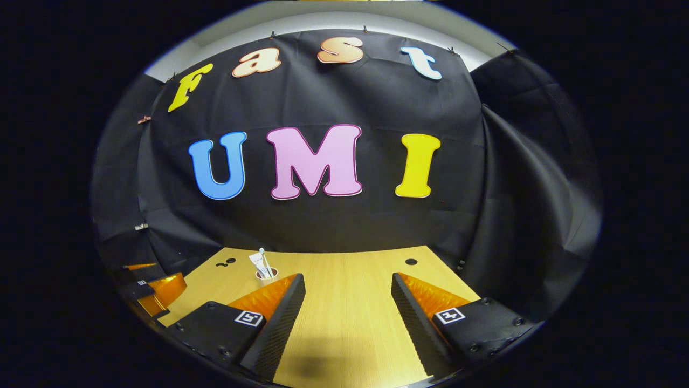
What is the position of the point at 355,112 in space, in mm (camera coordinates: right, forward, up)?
(39, 589, 350)

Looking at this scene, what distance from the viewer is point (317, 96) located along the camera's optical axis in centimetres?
55.1

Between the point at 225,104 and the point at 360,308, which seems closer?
the point at 360,308

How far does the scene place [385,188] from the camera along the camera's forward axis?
2.211 feet

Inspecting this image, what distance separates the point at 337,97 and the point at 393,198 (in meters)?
0.507

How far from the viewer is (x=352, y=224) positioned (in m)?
0.714

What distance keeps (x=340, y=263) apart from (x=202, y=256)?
2.628 ft

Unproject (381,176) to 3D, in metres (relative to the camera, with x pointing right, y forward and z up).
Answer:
(0.146, 0.661, 0.077)

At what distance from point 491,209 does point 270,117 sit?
109.2 cm

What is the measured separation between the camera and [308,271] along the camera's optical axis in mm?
620

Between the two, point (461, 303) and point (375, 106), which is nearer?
point (461, 303)

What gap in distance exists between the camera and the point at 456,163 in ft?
2.182

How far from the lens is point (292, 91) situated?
0.533 metres

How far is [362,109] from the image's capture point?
1.927 feet

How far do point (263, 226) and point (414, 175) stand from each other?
69.8 centimetres

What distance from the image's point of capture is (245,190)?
0.623 meters

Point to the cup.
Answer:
(267,276)
